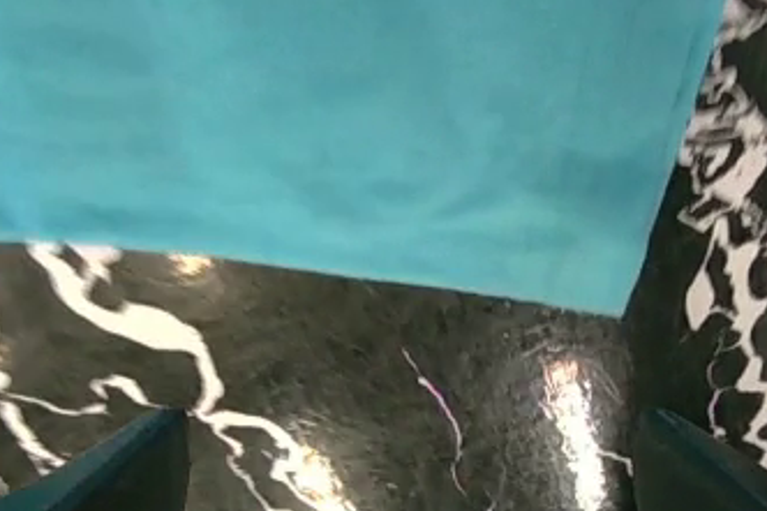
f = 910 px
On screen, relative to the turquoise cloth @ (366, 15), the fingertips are lower.
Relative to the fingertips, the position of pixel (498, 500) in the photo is lower.
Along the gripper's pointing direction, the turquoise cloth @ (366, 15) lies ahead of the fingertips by 7cm.
